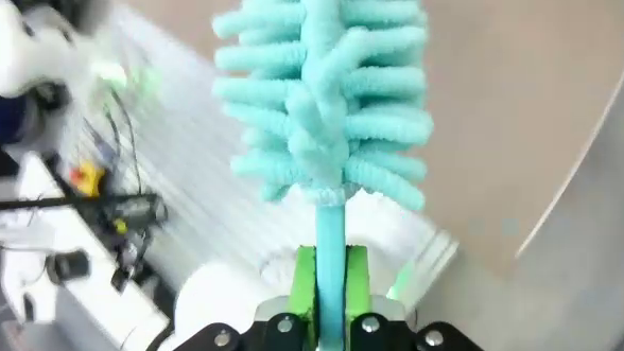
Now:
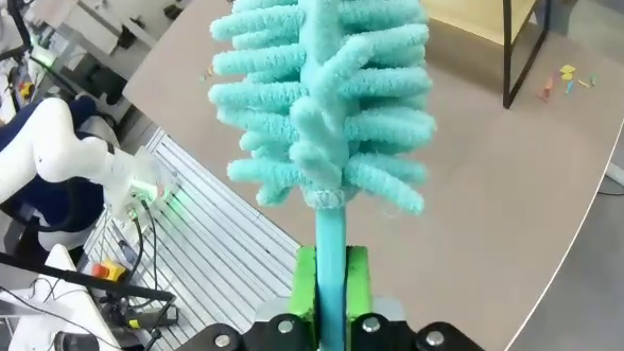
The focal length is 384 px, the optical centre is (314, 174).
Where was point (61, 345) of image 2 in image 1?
[52, 267]
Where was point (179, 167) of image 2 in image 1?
[147, 41]
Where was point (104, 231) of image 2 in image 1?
[78, 133]
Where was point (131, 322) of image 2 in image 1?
[119, 227]
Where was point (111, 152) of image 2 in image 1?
[69, 42]
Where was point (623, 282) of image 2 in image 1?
[618, 160]
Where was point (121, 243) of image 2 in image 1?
[97, 142]
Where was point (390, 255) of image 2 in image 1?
hidden
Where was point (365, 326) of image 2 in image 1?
on the gripper
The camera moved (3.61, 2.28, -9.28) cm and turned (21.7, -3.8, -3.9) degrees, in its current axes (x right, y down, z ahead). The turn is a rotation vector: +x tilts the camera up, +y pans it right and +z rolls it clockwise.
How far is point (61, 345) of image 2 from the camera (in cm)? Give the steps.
In image 1: (52, 267)
Lens distortion: too large to triangulate
Estimated depth ≈ 75.1 cm
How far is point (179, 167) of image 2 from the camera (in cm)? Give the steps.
In image 1: (147, 41)
Lens distortion: too large to triangulate
Estimated depth ≈ 105.1 cm
